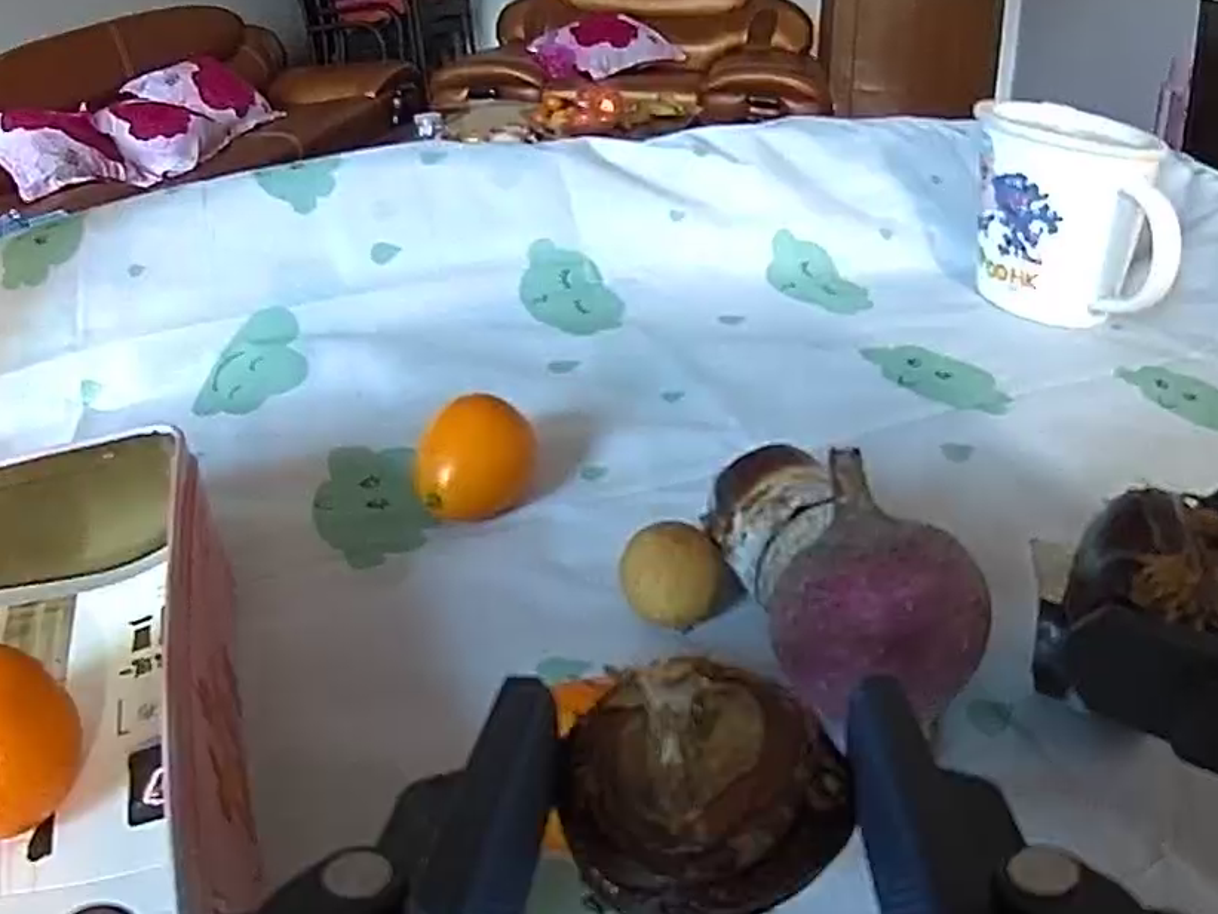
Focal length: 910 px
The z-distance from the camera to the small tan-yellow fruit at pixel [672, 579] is 22.4 cm.
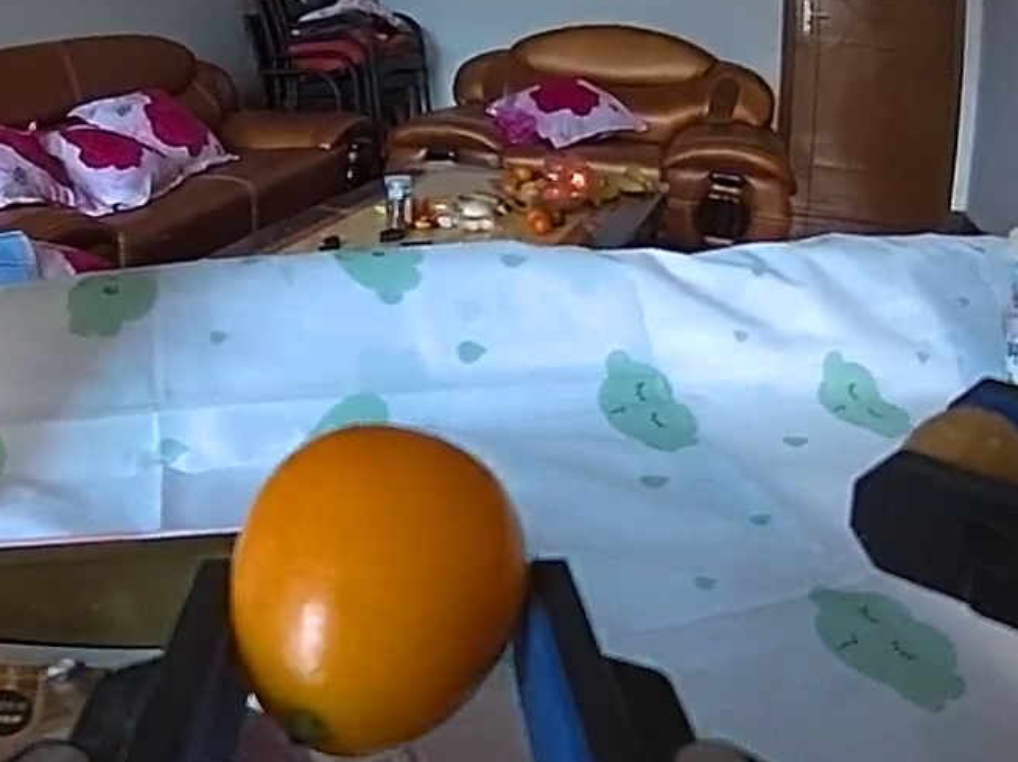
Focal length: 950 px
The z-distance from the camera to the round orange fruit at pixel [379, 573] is 9.9 cm.
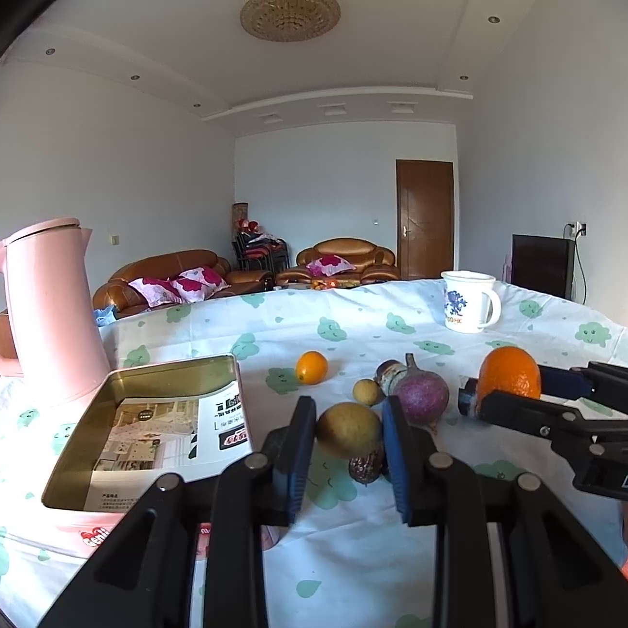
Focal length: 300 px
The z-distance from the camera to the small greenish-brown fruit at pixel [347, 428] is 10.8 cm.
